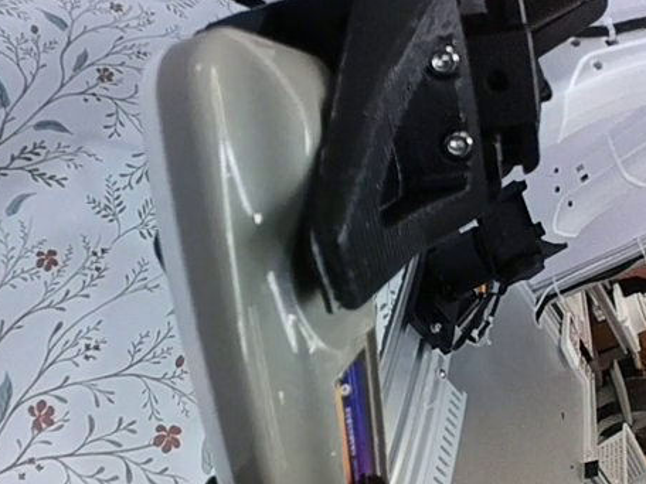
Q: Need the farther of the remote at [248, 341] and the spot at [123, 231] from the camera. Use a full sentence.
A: Between the remote at [248, 341] and the spot at [123, 231], the more distant from the lens is the spot at [123, 231].
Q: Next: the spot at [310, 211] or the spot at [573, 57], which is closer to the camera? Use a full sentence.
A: Between the spot at [310, 211] and the spot at [573, 57], the one closer to the camera is the spot at [310, 211].
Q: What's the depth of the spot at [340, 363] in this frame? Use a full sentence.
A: The spot at [340, 363] is at a depth of 78 millimetres.
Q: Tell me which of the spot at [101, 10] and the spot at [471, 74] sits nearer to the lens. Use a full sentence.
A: Of the spot at [471, 74] and the spot at [101, 10], the one nearer the lens is the spot at [471, 74].
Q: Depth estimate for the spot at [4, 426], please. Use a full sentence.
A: The estimated depth of the spot at [4, 426] from the camera is 189 millimetres.
